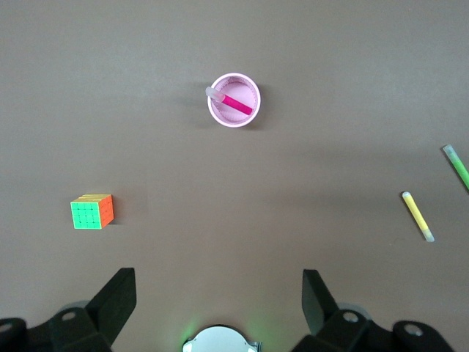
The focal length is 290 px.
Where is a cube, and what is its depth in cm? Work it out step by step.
Location: (91, 211)
Edges: (92, 194), (92, 229)
Size in the image = 229 - 194 = 35 px
Physical size ≈ 7.4 cm
Distance = focal length × physical size / size in the image = 290 × 7.4 / 35 = 61.3 cm
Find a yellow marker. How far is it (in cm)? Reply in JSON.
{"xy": [418, 215], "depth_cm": 60.8}
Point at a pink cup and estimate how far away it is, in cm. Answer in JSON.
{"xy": [237, 94], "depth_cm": 56.3}
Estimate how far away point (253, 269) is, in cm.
66.3
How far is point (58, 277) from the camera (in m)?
0.687
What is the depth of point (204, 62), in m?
0.558
